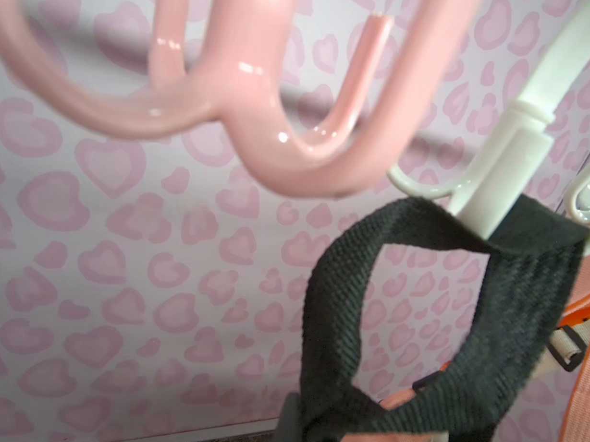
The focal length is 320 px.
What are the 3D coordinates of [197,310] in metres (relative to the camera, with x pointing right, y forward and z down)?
(-0.155, 0.523, 0.135)

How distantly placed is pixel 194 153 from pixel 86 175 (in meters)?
0.126

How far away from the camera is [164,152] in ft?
1.359

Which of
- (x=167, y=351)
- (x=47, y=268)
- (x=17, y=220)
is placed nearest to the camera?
(x=17, y=220)

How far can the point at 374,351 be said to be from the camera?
2.372 ft

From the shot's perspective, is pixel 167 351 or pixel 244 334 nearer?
pixel 167 351

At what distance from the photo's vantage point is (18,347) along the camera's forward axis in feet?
1.461

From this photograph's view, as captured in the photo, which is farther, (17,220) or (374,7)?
(374,7)

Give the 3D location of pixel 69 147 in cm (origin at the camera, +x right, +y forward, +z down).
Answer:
(-25.5, 37.6, -7.9)

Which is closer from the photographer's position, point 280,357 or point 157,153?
point 157,153

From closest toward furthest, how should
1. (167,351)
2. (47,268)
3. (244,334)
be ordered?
(47,268), (167,351), (244,334)

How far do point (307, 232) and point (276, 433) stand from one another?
46.3 centimetres

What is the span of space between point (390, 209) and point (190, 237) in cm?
42.9

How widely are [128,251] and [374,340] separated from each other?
1.720 feet

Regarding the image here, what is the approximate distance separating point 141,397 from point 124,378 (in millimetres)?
53

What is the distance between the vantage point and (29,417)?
1.616ft

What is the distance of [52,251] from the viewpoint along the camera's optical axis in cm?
41.3

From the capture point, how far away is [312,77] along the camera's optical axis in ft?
1.447

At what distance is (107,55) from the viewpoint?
1.167 ft

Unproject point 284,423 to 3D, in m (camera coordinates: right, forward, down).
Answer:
(-0.002, 0.080, 0.047)

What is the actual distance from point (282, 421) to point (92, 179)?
16.04 inches

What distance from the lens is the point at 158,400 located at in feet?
1.850

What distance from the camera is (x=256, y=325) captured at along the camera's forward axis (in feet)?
1.895
